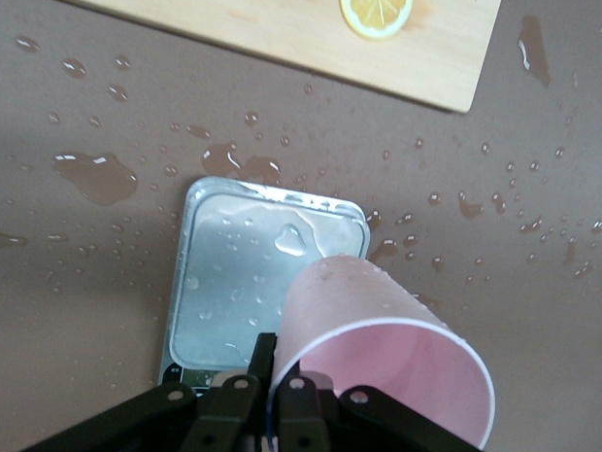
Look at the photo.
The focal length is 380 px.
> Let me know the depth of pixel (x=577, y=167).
~38.7 centimeters.
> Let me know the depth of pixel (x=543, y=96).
~35.6 centimeters.
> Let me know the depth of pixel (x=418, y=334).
~16.8 centimeters.
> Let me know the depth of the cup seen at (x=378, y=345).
~18.3 centimeters.
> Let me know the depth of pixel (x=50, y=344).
~30.2 centimeters.
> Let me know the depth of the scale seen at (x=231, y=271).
~28.2 centimeters.
